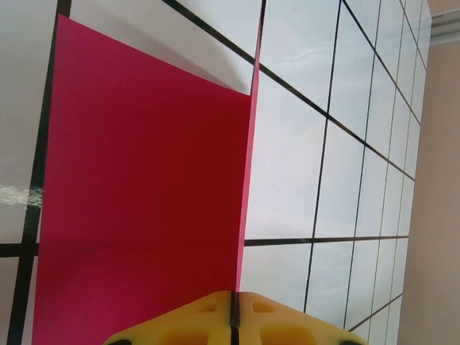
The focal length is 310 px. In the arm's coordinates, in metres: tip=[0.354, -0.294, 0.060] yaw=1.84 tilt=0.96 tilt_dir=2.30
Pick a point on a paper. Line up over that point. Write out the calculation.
Paper: at (138, 199)
Going straight down, the gripper lands at: (136, 271)
Offset right in the picture ≈ 0.002 m
Offset up in the picture ≈ 0.029 m
Picture right, in the arm's axes = (cos(yaw), sin(yaw)) = (cos(1.84), sin(1.84)) = (-0.266, 0.964)
Picture up, in the arm's axes = (-sin(yaw), cos(yaw)) = (-0.964, -0.266)
Move = offset right × picture right + offset up × picture up = 0.002 × (-0.266, 0.964) + 0.029 × (-0.964, -0.266) = (-0.028, -0.006) m
New position = tip + move = (0.354, -0.294) + (-0.028, -0.006) = (0.326, -0.300) m
Distance to move = √((-0.028)² + (-0.006)²) = 0.029 m
Lined up to begin with (within 0.02 m)? 0.029 ≥ 0.02, so no
